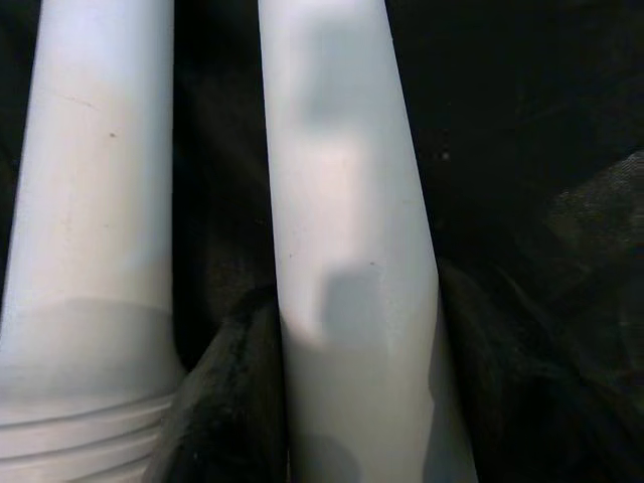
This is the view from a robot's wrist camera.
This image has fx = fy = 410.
What is the depth value of pixel (x=250, y=332)?
A) 24 millimetres B) 42 millimetres C) 74 millimetres D) 13 millimetres
-> C)
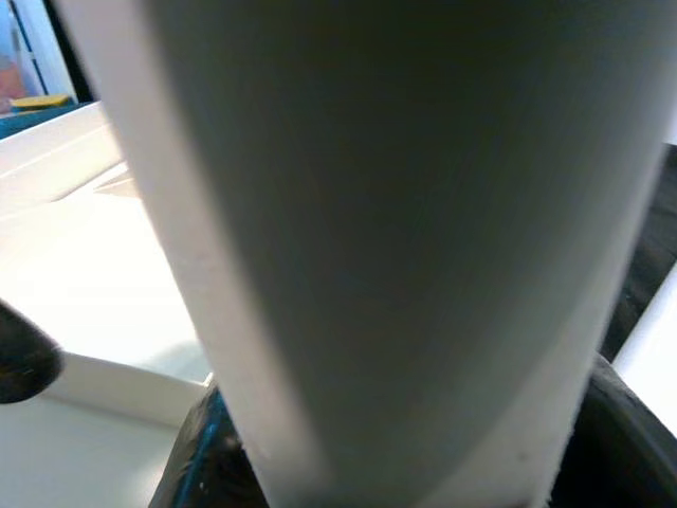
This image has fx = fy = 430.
What is the depth value of pixel (x=302, y=373)?
A) 53 millimetres B) 94 millimetres C) 30 millimetres D) 167 millimetres
-> A)
